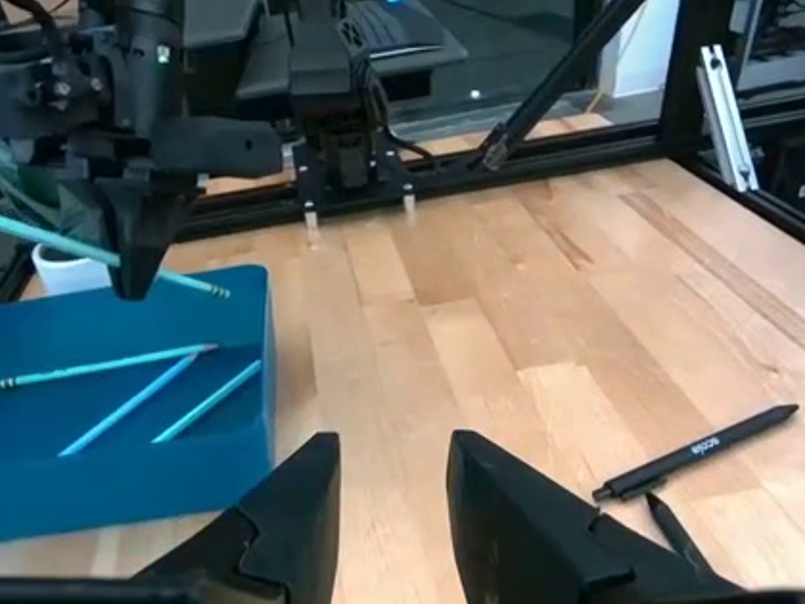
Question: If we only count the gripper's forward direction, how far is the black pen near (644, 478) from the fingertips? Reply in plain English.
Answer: For the fingertips to be even with the black pen near (644, 478), the arm must advance 202 mm.

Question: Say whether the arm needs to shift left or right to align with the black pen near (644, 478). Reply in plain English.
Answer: To center on the black pen near (644, 478), the arm must translate right.

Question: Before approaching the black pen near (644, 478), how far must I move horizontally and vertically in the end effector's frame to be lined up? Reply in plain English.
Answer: The sideways and vertical offset from the gripper's axis to the black pen near (644, 478) is 160 mm to the right and 129 mm down.

